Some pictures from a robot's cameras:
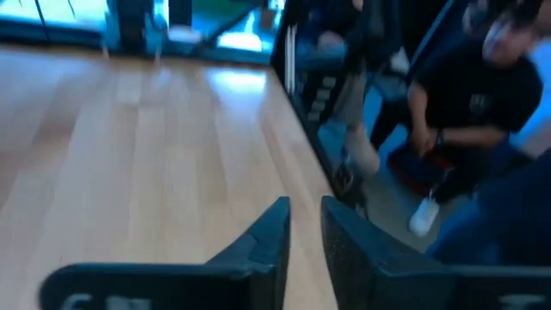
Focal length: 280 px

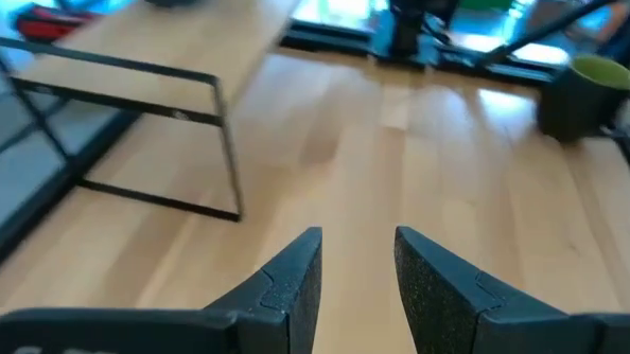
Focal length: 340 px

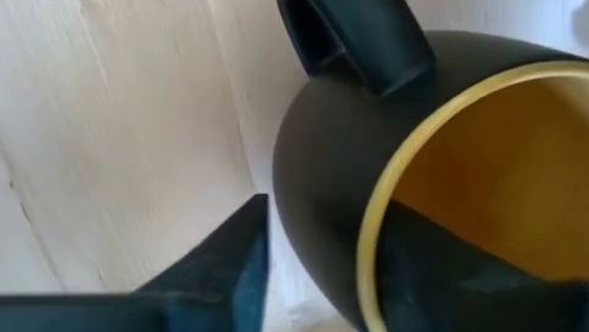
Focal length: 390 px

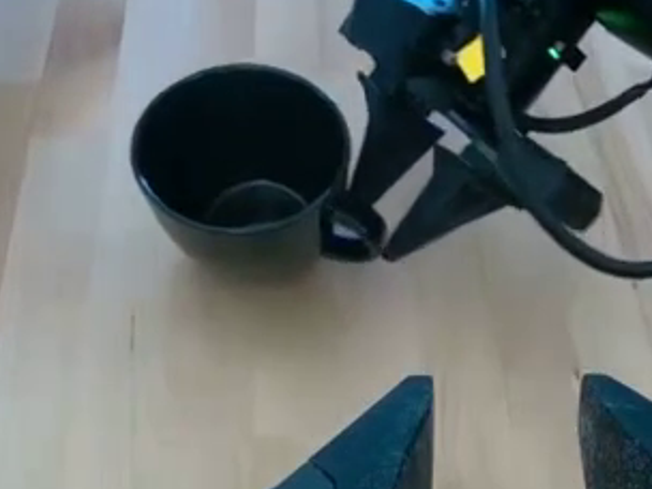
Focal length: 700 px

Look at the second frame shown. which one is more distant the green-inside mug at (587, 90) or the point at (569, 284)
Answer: The green-inside mug at (587, 90).
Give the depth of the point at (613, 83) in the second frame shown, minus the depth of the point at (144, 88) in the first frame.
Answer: -0.120 m.
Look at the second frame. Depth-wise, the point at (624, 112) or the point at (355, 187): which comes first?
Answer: The point at (355, 187).
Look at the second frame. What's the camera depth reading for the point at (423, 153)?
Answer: About 0.488 m.
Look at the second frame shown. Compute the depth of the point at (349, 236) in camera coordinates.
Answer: About 0.388 m.
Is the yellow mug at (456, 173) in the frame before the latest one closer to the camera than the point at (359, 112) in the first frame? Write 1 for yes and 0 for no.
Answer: 1
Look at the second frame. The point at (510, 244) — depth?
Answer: About 0.390 m.
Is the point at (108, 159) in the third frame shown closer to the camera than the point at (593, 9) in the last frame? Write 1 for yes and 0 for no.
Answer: 1
